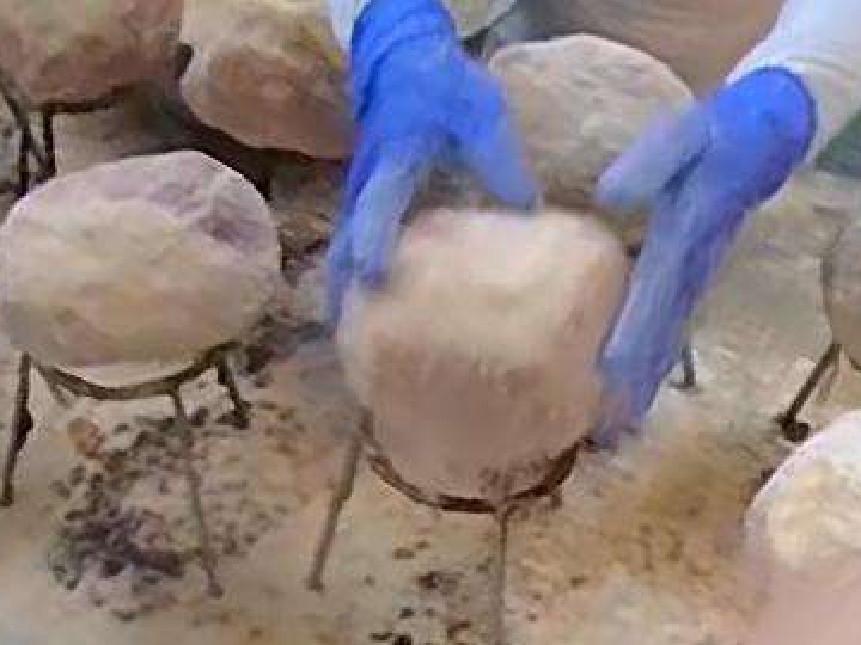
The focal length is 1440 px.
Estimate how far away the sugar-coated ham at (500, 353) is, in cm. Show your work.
Opposite edges: (485, 208), (487, 502)
Physical span: about 13.0 cm
Span in pixels = sqrt((487 - 485)^2 + (502 - 208)^2) = 294 px
Depth = focal length * physical span / span in pixels = 1440 * 13.0 / 294 = 63.7 cm
